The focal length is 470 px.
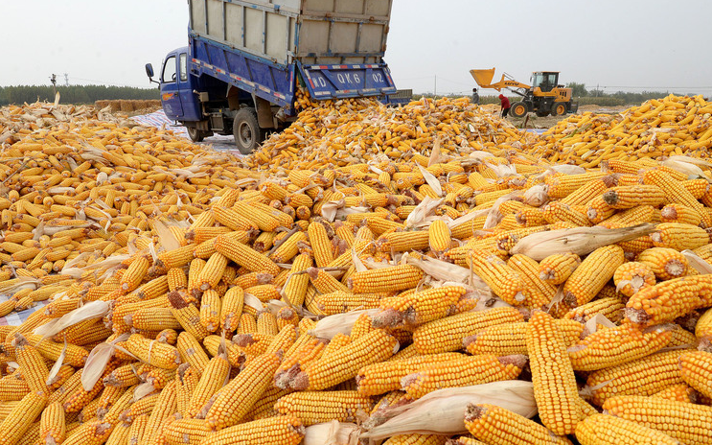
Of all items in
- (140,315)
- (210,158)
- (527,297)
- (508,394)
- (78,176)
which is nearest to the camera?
(508,394)

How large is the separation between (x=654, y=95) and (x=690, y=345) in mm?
54509

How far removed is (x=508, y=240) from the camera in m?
2.83

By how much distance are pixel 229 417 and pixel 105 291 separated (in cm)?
229

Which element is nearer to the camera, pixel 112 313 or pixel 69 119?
pixel 112 313

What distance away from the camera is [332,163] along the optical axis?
30.9 ft

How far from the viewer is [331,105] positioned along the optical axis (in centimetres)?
1272

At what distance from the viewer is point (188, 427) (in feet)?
7.67

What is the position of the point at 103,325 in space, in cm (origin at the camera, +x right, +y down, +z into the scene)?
(-201, 83, 372)

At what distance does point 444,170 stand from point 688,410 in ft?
15.5

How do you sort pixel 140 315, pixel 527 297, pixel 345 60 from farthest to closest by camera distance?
pixel 345 60 > pixel 140 315 > pixel 527 297

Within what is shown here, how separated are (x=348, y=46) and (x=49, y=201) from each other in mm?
8872

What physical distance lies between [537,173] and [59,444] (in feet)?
15.7

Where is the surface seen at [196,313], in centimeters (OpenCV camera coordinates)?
(-117, 67, 343)

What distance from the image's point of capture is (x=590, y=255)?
252 cm

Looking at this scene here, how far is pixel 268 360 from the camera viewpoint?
2.53 metres

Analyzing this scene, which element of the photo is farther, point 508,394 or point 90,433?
point 90,433

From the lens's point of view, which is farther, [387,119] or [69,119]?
[69,119]

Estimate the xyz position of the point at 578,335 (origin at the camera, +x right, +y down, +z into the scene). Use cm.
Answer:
(100, 51, 207)

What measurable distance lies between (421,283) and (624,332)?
117 centimetres

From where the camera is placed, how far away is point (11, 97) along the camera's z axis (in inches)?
1487

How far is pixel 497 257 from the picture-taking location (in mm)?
2754

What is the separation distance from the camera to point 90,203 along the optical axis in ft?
27.1
